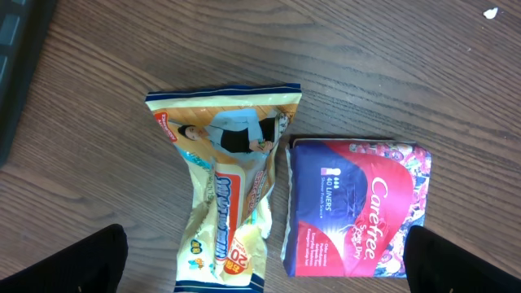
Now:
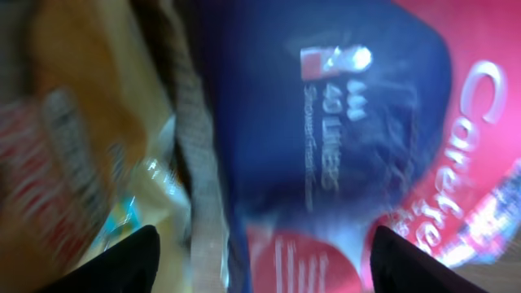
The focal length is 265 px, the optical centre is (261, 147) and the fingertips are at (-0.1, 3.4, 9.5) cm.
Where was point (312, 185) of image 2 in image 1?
[322, 208]
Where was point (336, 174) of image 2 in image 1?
[330, 205]
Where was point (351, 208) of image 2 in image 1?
[336, 221]
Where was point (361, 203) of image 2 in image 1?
[339, 219]
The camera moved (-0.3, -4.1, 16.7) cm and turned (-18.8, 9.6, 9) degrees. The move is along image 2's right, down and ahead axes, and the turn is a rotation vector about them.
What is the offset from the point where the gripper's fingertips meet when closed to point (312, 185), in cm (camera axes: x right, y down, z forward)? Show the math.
Match in image 1: (322, 208)
Lens distortion: small
With the camera's turn undone = (322, 208) rotated by (18.8, -9.6, -9) degrees = (277, 113)
Parallax in y = 113 - 185 = -72 px
Pixels from centre = 113 - 147 = -34 px
Depth = (focal length × move down - pixels from centre × move ahead) / parallax = (265 × (-4.1) - (-34) × 16.7) / (-72) = (-1086.5 - (-567.8)) / (-72) = -518.7 / (-72) = 7.2 cm
Right of the camera = (x - centre x) × depth / focal length = (312 - 261) × 7.2 / 265 = 1.4 cm
Down from the camera = (y - centre y) × depth / focal length = (185 - 147) × 7.2 / 265 = 1.0 cm
From the fingertips = (right, down, depth) - fingertips = (1.4, 1.0, 7.2) - (-0.1, 3.4, 9.5) = (1.5, -2.4, -2.3) cm
If I closed now, would that point be between the fingertips? no
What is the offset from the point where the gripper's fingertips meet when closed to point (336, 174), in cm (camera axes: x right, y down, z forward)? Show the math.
Match in image 1: (330, 205)
Lens distortion: small
With the camera's turn undone = (330, 205) rotated by (18.8, -9.6, -9) degrees = (285, 109)
Parallax in y = 109 - 174 = -65 px
Pixels from centre = 109 - 147 = -38 px
Depth = (focal length × move down - pixels from centre × move ahead) / parallax = (265 × (-4.1) - (-38) × 16.7) / (-65) = (-1086.5 - (-634.6)) / (-65) = -451.9 / (-65) = 7.0 cm
Right of the camera = (x - centre x) × depth / focal length = (336 - 261) × 7.0 / 265 = 2.0 cm
Down from the camera = (y - centre y) × depth / focal length = (174 - 147) × 7.0 / 265 = 0.7 cm
From the fingertips = (right, down, depth) - fingertips = (2.0, 0.7, 7.0) - (-0.1, 3.4, 9.5) = (2.1, -2.7, -2.5) cm
If I closed now, would that point be between the fingertips? no
